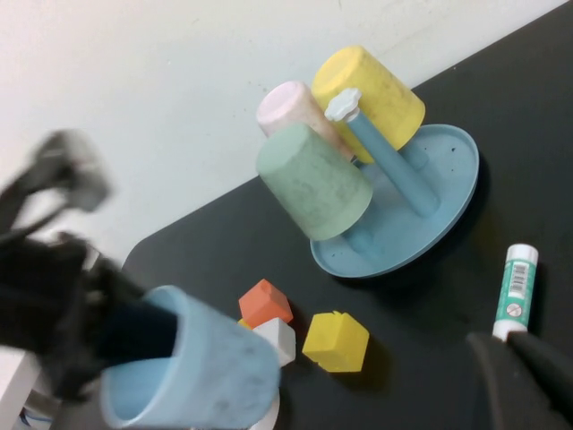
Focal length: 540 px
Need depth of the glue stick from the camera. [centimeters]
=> 32.6
